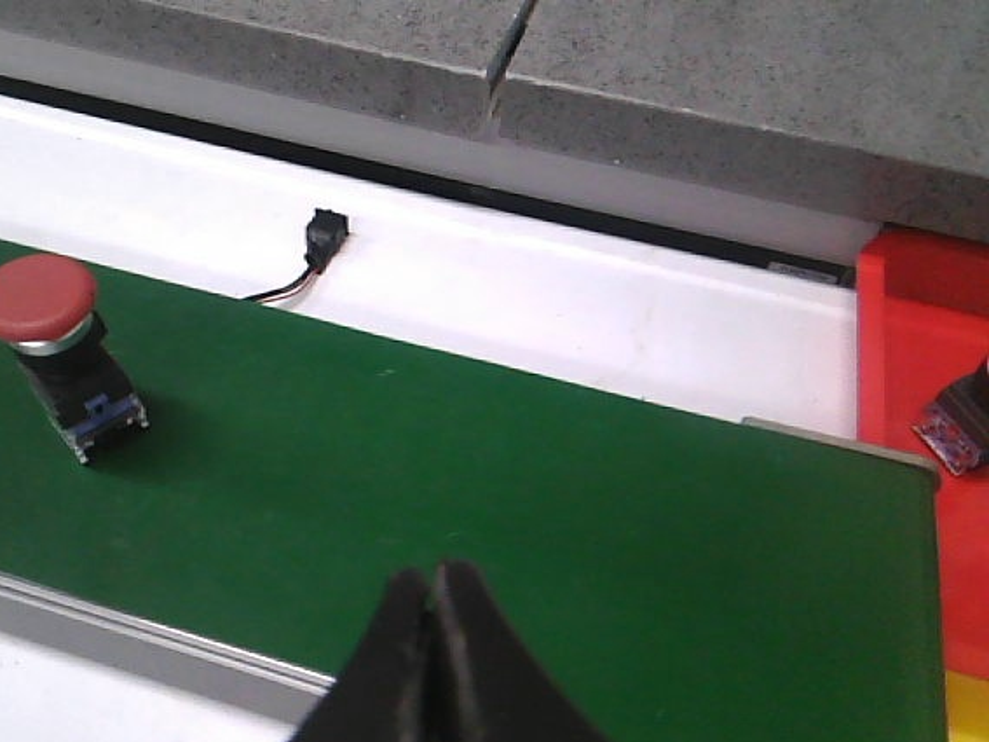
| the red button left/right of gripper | Left |
